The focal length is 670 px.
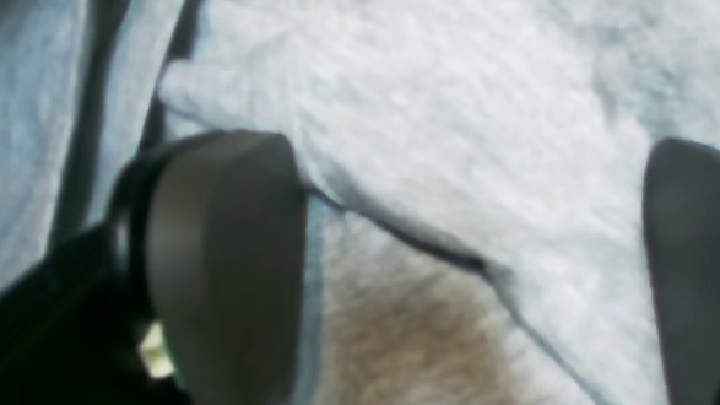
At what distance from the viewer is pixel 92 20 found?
15.1cm

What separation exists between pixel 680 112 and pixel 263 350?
0.084m

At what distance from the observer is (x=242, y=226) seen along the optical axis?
9.1cm

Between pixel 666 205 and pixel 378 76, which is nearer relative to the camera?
pixel 666 205

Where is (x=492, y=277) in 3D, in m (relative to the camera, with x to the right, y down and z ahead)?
(0.025, 0.014, 0.121)

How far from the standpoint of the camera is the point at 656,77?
119 millimetres

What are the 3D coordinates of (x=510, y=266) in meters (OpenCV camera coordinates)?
(0.027, 0.012, 0.119)

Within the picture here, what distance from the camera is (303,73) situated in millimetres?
141

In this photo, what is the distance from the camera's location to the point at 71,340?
0.075 metres

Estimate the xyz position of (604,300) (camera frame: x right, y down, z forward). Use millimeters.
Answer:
(43, 17, 114)

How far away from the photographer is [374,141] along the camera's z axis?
132 mm

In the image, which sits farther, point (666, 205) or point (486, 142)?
point (486, 142)

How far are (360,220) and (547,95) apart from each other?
0.044 meters

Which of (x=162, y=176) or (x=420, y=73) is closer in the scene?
(x=162, y=176)

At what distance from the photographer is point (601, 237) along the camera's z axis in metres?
0.118

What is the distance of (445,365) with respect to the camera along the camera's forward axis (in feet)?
0.406

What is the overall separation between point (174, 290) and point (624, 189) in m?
0.081

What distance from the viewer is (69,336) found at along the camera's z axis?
0.075 meters

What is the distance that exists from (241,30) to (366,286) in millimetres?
62

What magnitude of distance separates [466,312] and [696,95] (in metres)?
0.058

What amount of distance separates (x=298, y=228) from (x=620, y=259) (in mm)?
60

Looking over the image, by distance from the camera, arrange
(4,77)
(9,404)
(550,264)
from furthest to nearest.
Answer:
1. (4,77)
2. (550,264)
3. (9,404)

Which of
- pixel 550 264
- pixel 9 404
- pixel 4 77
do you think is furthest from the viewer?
pixel 4 77
